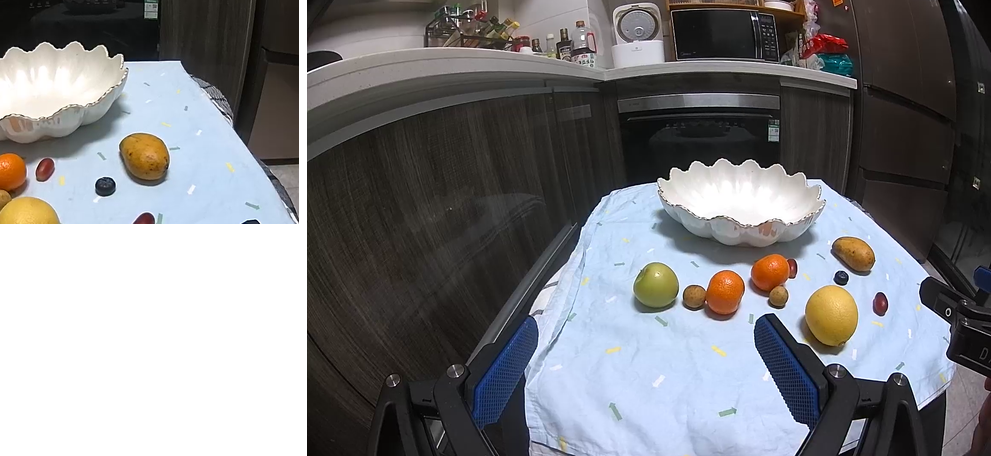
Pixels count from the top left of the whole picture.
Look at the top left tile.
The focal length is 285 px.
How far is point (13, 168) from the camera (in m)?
0.275
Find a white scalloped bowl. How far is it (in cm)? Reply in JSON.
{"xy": [35, 95], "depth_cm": 48.1}
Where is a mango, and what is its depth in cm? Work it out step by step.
Pixel: (144, 157)
Endpoints: (121, 157), (169, 157)
Span in pixels = 169 - 121 = 48 px
Physical span ~ 5.2 cm
Depth = focal length * physical span / span in pixels = 285 * 5.2 / 48 = 30.9 cm
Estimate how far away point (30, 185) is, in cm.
29.8
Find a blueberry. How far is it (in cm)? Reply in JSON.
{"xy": [105, 185], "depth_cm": 28.5}
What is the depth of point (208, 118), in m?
0.404
